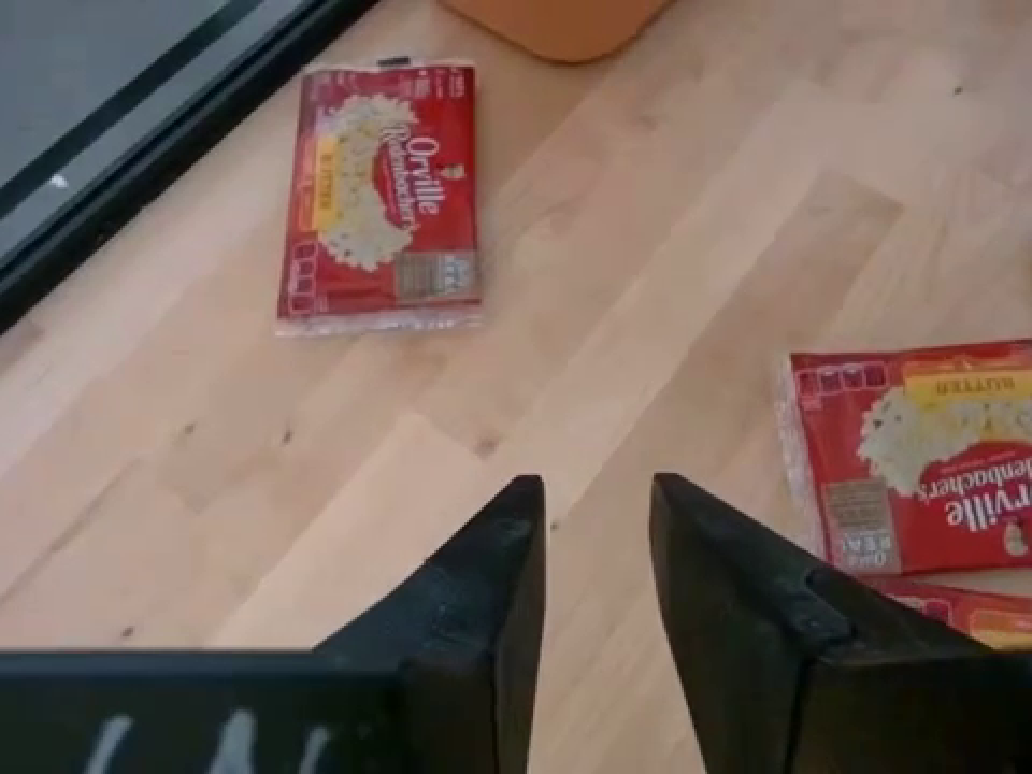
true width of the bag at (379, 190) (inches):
4.0
